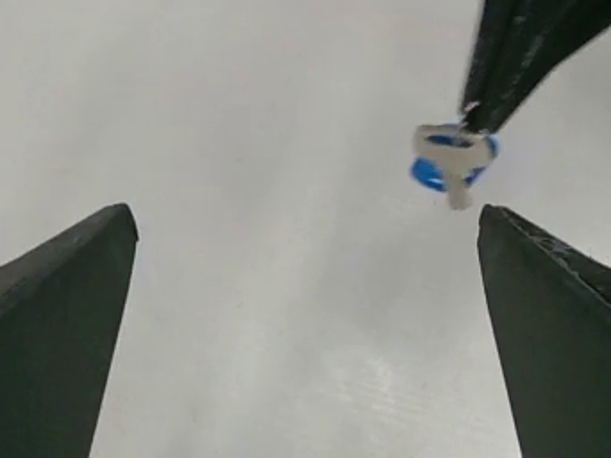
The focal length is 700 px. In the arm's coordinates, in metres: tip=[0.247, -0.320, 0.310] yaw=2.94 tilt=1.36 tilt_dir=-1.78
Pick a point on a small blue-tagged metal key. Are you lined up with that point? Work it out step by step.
Small blue-tagged metal key: at (452, 156)
Spot straight below the gripper: (309, 398)
Gap right in the picture ≈ 0.050 m
Gap up in the picture ≈ 0.050 m
Picture right, in the arm's axes = (cos(yaw), sin(yaw)) = (cos(2.94), sin(2.94)) = (-0.980, 0.200)
Picture up, in the arm's axes = (-sin(yaw), cos(yaw)) = (-0.200, -0.980)
Move = gap right · picture right + gap up · picture up = 0.050 · (-0.980, 0.200) + 0.050 · (-0.200, -0.980) = (-0.059, -0.039) m
Target = tip + move = (0.247, -0.320) + (-0.059, -0.039) = (0.188, -0.359) m
Length of the move = √((-0.059)² + (-0.039)²) = 0.071 m
Lined up (within 0.02 m)? 0.071 ≥ 0.02, so no
